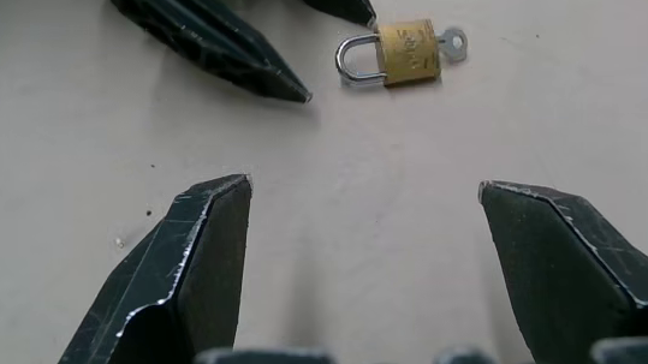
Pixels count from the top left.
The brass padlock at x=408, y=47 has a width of 0.9 inches.
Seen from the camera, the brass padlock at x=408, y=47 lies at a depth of 7.5 inches.
